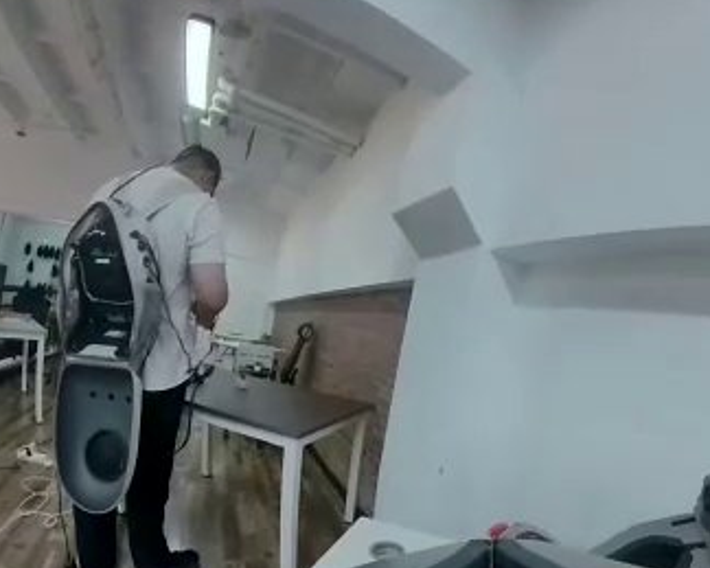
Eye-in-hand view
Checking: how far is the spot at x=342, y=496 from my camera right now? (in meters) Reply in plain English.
The spot at x=342, y=496 sits 2.053 meters from the camera.

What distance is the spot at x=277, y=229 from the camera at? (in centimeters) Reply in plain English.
The spot at x=277, y=229 has a depth from the camera of 618.1 centimeters.

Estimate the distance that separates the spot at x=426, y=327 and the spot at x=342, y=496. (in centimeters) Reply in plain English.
The actual distance between the spot at x=426, y=327 and the spot at x=342, y=496 is close to 159.3 centimeters.

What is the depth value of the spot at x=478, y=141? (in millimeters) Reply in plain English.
The estimated depth of the spot at x=478, y=141 from the camera is 1052 millimeters.

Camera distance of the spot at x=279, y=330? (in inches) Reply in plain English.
In camera coordinates, the spot at x=279, y=330 has a depth of 210.9 inches.

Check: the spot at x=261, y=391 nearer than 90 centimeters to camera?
No

